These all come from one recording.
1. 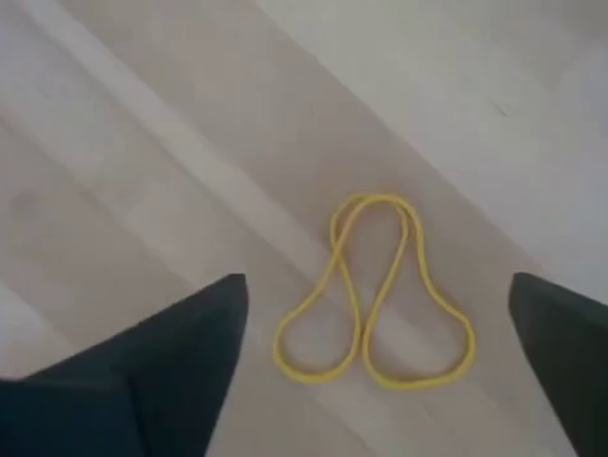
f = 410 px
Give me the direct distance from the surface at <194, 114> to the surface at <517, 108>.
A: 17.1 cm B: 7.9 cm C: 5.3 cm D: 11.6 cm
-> D
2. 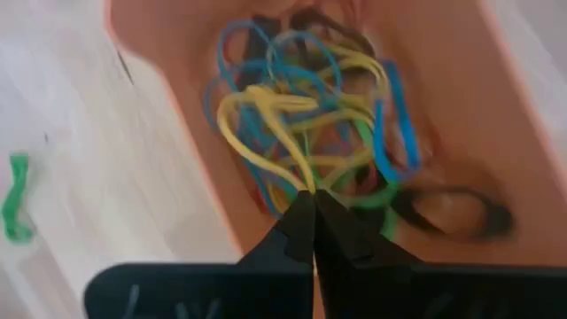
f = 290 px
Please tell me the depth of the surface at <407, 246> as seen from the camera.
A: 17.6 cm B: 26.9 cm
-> A
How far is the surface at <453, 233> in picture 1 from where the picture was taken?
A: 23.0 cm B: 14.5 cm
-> B
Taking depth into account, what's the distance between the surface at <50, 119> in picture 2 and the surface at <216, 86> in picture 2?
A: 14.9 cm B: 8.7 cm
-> A
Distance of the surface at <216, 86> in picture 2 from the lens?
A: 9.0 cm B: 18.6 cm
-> B
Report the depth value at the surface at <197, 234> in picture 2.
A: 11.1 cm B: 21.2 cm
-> B
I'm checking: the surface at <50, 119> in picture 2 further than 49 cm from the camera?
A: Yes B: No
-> B
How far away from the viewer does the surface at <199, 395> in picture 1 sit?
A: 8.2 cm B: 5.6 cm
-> A
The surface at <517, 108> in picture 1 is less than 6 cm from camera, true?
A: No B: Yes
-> A
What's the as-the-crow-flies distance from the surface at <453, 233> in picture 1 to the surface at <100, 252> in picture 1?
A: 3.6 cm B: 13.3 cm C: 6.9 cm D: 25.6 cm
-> B
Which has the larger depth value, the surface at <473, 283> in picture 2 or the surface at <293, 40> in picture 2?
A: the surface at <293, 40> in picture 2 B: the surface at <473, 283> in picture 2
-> A
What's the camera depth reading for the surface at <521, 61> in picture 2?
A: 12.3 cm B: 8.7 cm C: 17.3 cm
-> C
